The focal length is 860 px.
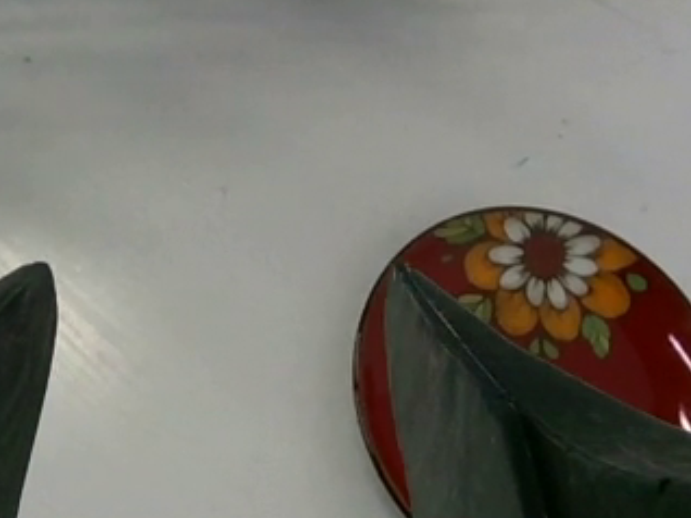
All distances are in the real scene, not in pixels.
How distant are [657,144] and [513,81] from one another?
7.7 cm

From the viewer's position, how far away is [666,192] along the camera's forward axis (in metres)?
0.432

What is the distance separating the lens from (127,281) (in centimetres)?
36.1

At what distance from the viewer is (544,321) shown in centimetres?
38.6

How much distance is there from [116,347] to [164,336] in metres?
0.020

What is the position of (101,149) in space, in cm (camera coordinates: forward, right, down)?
(38.0, -11.2, -5.0)

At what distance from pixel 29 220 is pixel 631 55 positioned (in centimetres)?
31.7

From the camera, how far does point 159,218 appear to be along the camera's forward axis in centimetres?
37.4

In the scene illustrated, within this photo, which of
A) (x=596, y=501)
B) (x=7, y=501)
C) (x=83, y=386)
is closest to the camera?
(x=596, y=501)

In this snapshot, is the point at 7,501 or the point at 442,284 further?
the point at 442,284

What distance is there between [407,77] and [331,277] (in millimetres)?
115

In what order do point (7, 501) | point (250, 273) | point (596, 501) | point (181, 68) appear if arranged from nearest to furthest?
point (596, 501), point (7, 501), point (250, 273), point (181, 68)

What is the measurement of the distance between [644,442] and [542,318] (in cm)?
31.3

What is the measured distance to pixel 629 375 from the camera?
0.384m

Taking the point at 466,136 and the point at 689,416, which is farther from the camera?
the point at 466,136

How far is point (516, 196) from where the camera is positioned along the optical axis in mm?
414

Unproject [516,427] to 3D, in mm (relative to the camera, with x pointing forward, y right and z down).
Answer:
(84, 16, 16)

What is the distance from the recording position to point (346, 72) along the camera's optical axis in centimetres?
42.1

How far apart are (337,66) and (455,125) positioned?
0.064 meters

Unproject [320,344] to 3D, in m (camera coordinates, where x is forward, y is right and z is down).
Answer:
(0.369, -0.011, 0.036)

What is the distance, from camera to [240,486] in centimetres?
34.1

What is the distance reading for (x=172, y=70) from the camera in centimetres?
40.2

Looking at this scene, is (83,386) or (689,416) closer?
(83,386)
